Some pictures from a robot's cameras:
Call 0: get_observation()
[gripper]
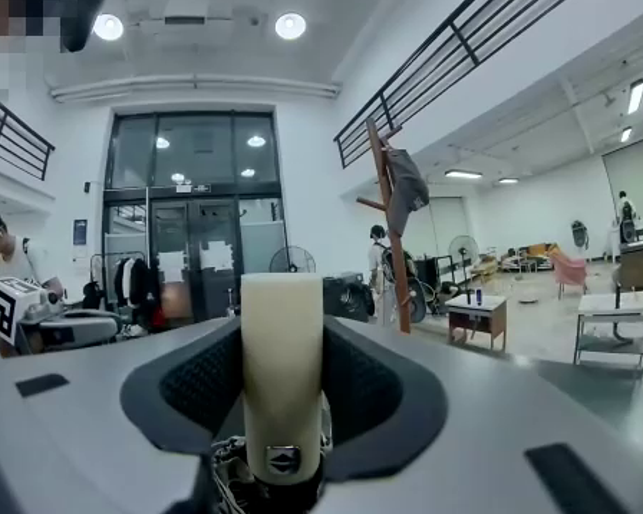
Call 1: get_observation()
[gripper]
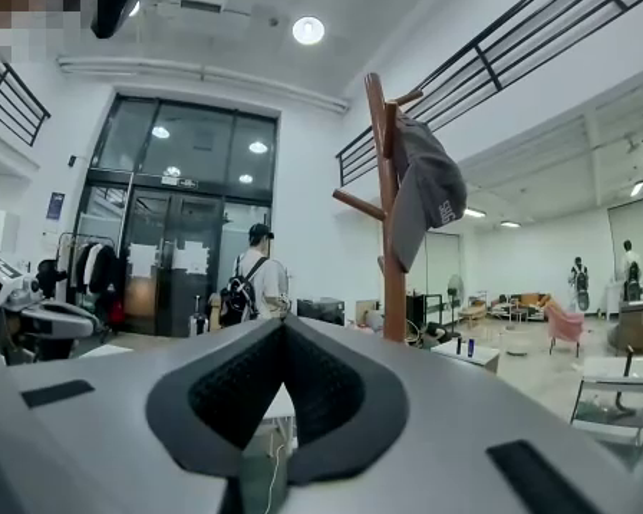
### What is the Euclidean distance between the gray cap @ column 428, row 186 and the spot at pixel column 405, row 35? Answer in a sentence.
It comes to 4.09 m.

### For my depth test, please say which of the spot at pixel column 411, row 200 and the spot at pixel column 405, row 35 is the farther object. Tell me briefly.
Probably the spot at pixel column 405, row 35.

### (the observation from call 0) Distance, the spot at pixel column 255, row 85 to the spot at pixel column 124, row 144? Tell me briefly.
Straight line: 2.98 m.

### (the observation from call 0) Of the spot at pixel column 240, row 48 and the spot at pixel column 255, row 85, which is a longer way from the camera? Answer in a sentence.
The spot at pixel column 255, row 85 is more distant.

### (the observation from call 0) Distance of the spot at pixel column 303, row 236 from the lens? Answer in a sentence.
It's about 4.00 m away.

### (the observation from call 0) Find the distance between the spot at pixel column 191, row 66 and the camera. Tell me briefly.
About 2.68 m.

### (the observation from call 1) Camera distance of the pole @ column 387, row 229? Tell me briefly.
Roughly 0.30 m.

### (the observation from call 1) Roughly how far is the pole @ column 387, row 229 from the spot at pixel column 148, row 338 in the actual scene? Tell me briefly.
Looks like 4.02 m.

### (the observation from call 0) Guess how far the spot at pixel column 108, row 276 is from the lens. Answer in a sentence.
It's about 2.87 m away.

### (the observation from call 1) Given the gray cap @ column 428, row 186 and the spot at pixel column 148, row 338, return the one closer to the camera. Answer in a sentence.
The nearer one is the gray cap @ column 428, row 186.

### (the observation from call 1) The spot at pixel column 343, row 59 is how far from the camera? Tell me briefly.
Estimated at 3.02 m.

